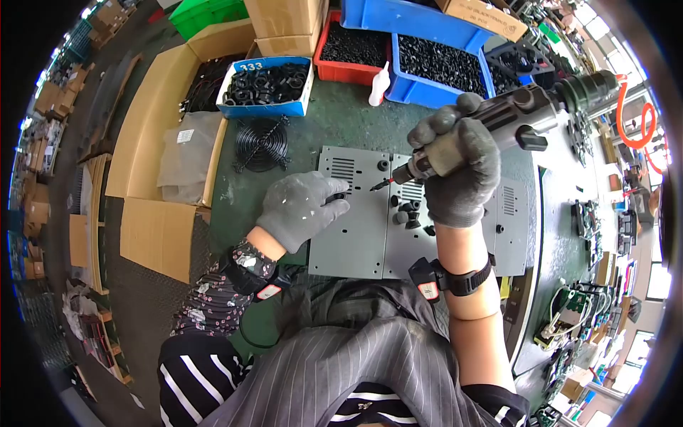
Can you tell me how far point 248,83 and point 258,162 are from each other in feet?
0.549

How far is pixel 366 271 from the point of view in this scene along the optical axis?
13.05 inches

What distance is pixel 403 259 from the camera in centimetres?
33.6

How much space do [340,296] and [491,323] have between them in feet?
0.898

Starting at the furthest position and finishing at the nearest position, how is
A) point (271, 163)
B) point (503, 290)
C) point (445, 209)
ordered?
point (503, 290)
point (271, 163)
point (445, 209)

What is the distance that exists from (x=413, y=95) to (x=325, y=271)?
0.338 metres

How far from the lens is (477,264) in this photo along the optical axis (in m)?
0.222

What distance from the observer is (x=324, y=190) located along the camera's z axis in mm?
276

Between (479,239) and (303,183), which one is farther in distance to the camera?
(303,183)

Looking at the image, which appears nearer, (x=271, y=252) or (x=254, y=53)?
(x=271, y=252)

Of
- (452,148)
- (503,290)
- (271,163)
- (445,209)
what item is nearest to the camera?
(452,148)

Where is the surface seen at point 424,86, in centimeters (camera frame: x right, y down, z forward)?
(13.4, -22.1, 29.6)

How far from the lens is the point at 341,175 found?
0.336 meters

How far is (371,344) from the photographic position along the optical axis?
202mm

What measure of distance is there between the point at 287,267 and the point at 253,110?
33.9 cm

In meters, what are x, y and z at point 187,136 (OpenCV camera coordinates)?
(-0.346, -0.186, 0.368)

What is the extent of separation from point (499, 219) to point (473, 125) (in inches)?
12.81

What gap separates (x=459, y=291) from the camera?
0.781ft

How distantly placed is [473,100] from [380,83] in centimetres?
20.2

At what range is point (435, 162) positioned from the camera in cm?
17.4

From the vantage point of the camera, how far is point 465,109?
15.0 centimetres

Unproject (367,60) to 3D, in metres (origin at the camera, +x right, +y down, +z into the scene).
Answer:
(0.044, -0.287, 0.315)
